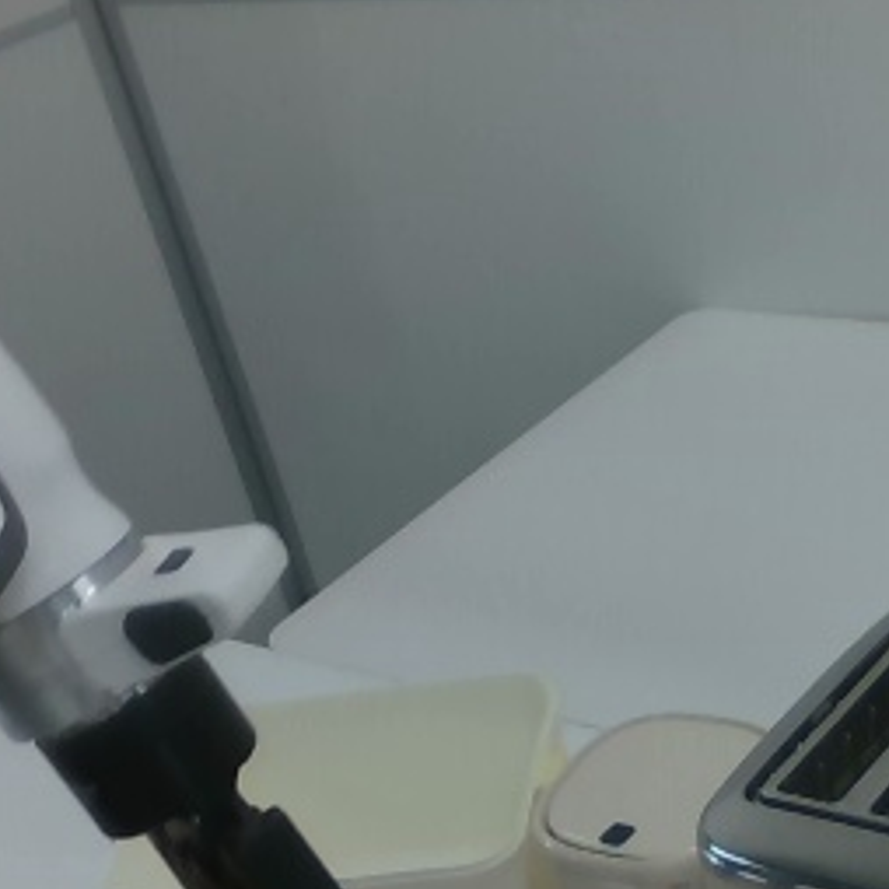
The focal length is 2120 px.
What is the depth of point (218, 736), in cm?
84.4
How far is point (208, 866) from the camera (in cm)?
86.0
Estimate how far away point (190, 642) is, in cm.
80.0
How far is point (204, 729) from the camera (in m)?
0.840
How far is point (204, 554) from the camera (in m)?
0.815
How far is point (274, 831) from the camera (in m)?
0.821
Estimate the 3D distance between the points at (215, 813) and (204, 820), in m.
0.005
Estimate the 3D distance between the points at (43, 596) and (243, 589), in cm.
7.6
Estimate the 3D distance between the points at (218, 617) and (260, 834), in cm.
8.8
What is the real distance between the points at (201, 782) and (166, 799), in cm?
1.5
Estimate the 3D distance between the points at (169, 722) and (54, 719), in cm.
4.4
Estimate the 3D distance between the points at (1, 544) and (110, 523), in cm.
7.1
